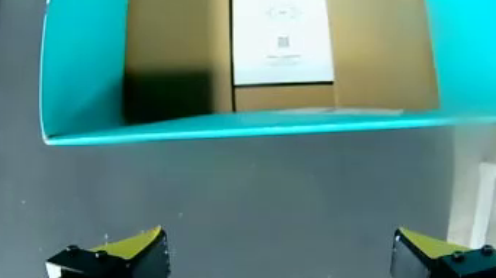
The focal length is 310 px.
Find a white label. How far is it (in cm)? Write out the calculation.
Location: (283, 45)
Edge pixels: (232, 22), (327, 18)
Size in the image = √((327 − 232)² + (22 − 18)²) = 95 px
Real size ≈ 11.2 cm
Depth = focal length × real size ÷ size in the image = 310 × 11.2 ÷ 95 = 36.5 cm
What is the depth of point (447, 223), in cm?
35.3
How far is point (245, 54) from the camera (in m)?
0.347
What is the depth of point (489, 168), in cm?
51.5
